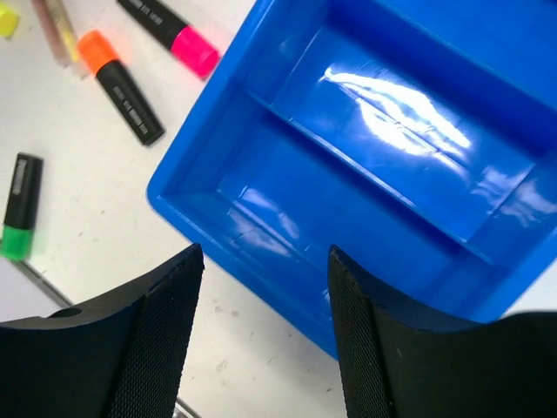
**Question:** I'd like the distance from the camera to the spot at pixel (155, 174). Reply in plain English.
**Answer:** Measured from the camera, the spot at pixel (155, 174) is 8.2 inches away.

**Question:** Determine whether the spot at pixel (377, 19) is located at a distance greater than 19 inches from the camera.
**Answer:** No

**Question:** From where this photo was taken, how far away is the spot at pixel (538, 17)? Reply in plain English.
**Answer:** The spot at pixel (538, 17) sits 8.6 inches from the camera.

